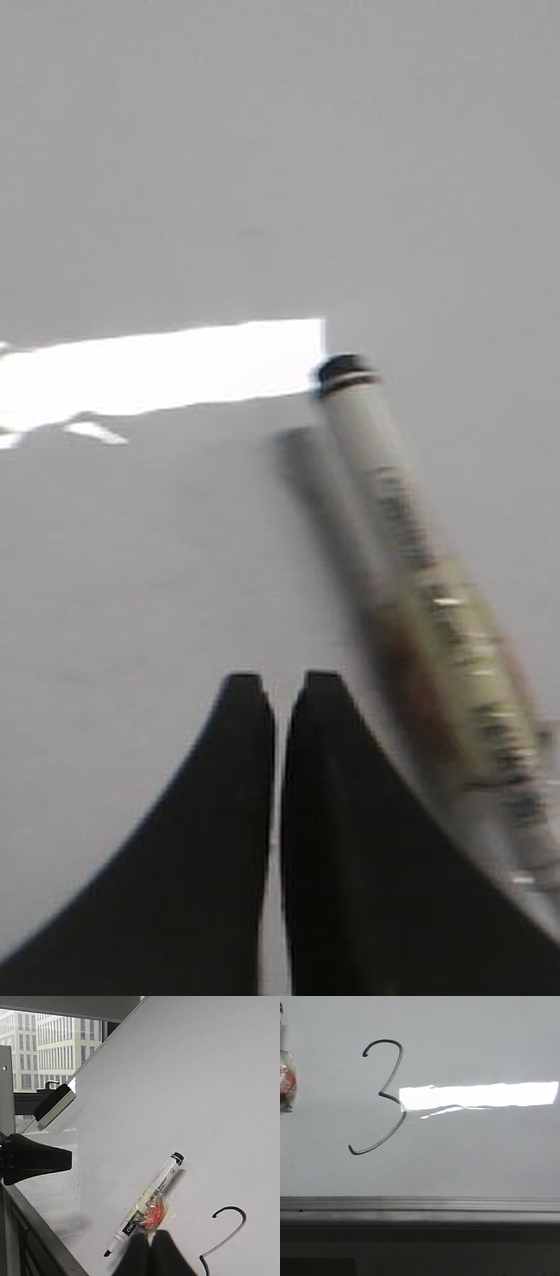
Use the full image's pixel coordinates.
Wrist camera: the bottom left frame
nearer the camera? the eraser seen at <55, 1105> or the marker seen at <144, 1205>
Measured from the camera, the closer of the eraser seen at <55, 1105> and the marker seen at <144, 1205> is the marker.

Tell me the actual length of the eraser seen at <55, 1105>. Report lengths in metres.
End to end, the eraser seen at <55, 1105> spans about 0.111 m.

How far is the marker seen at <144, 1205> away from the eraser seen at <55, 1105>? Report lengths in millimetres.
The estimated distance from the eraser seen at <55, 1105> to the marker seen at <144, 1205> is 546 mm.

